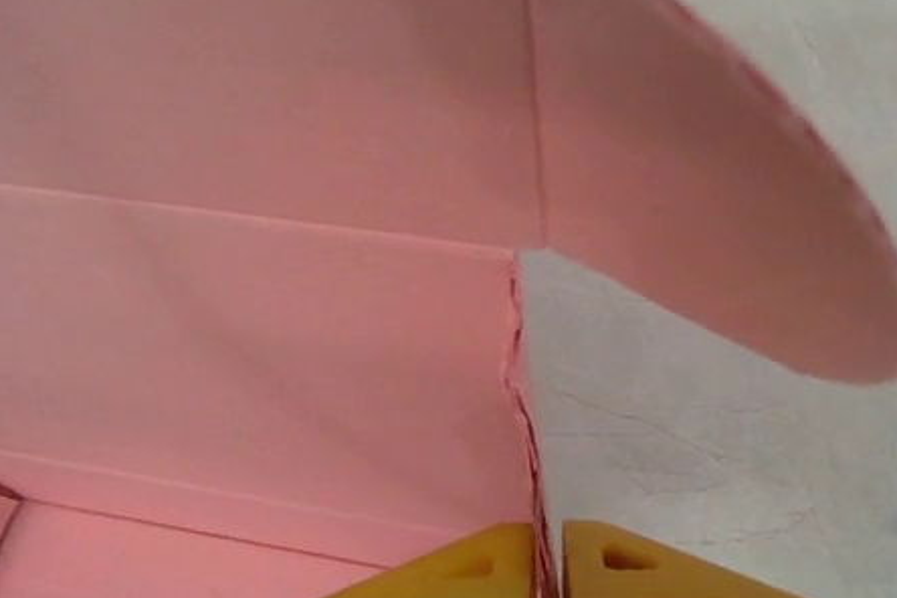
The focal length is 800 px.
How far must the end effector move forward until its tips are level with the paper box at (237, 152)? roughly 15 mm
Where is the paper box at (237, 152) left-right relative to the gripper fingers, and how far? 34 mm to the left
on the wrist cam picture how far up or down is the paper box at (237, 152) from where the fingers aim 46 mm up
